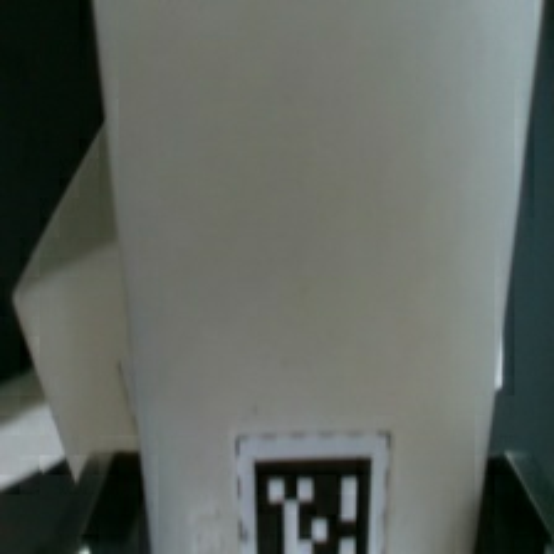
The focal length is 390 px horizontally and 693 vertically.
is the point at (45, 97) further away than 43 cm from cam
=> No
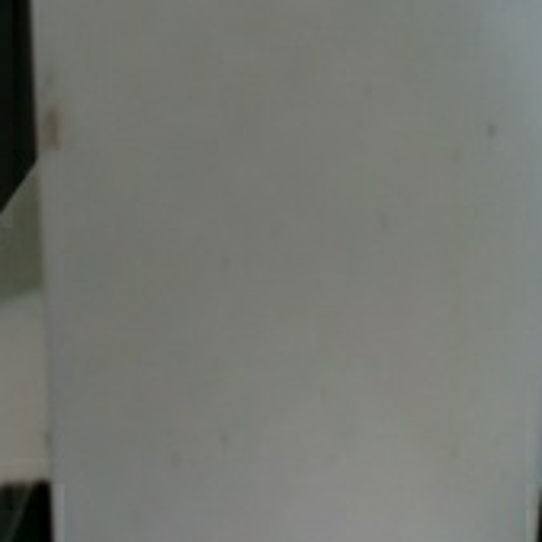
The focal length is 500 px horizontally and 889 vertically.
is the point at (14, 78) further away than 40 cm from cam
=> No
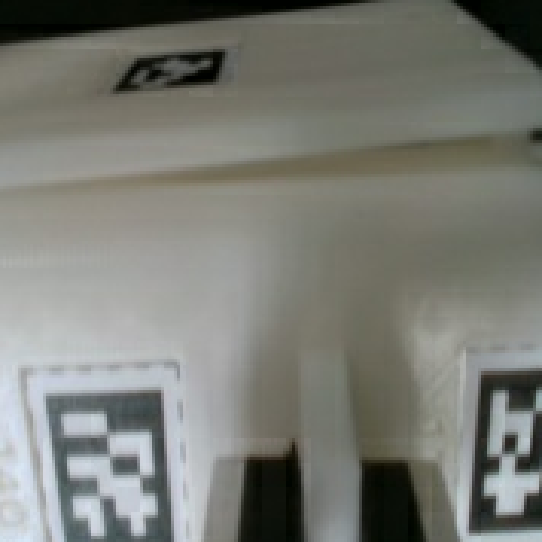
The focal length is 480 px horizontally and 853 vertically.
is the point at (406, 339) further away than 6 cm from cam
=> Yes
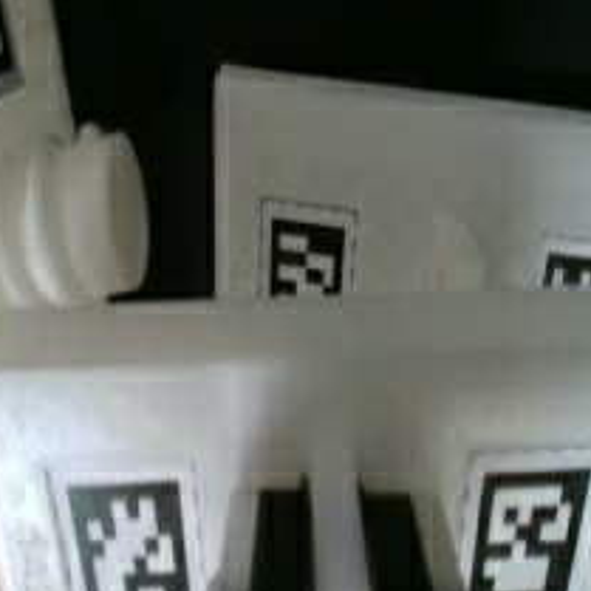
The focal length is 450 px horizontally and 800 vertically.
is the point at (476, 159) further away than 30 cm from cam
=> No
